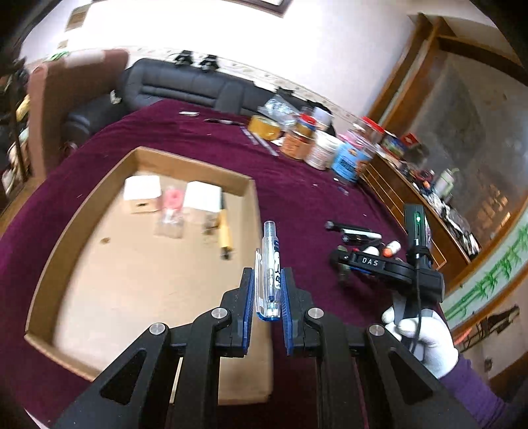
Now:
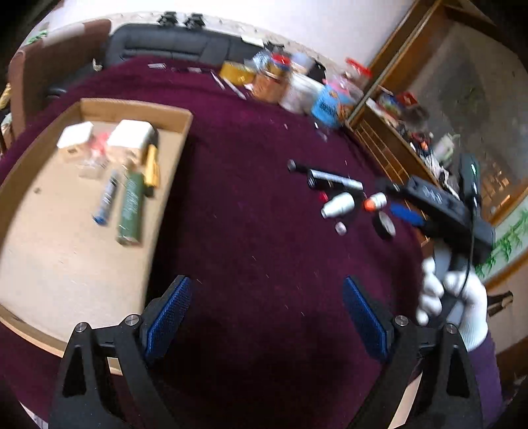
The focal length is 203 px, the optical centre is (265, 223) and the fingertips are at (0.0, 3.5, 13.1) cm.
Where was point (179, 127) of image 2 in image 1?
[241, 191]
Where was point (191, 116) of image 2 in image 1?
[253, 181]
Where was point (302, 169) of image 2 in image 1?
[336, 228]
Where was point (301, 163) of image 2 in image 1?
[335, 223]
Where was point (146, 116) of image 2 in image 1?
[209, 177]
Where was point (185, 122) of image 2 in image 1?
[247, 187]
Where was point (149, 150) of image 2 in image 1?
[219, 213]
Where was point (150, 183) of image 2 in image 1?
[226, 244]
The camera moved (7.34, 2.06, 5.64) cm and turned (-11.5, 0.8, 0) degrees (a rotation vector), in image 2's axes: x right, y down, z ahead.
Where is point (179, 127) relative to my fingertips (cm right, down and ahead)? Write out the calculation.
Match in image 1: (241, 191)
Lens distortion: too large to triangulate
Depth by eye ≈ 24.7 cm
Right of the camera ≈ -12.2 cm
Down from the camera ≈ -13.6 cm
Offset = (right, down, depth) - fingertips = (-12.2, -13.6, 24.7) - (0.0, 3.5, 13.1) = (-12.2, -17.1, 11.6) cm
Between the fingers? no
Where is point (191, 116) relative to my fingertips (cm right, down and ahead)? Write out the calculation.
Match in image 1: (253, 181)
Lens distortion: too large to triangulate
Depth by eye ≈ 22.9 cm
Right of the camera ≈ -9.8 cm
Down from the camera ≈ -14.1 cm
Offset = (right, down, depth) - fingertips = (-9.8, -14.1, 22.9) - (0.0, 3.5, 13.1) = (-9.8, -17.6, 9.8) cm
Between the fingers? no
